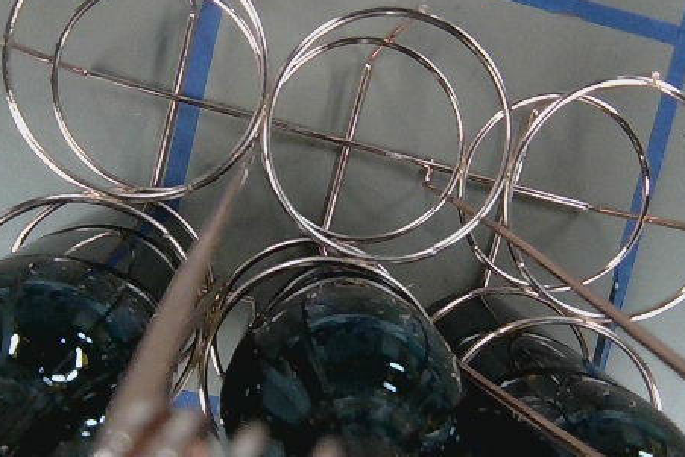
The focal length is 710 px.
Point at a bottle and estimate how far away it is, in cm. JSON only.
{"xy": [344, 360], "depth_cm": 17.5}
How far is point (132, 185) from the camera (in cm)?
35.0
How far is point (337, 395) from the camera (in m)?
0.17
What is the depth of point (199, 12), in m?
0.34
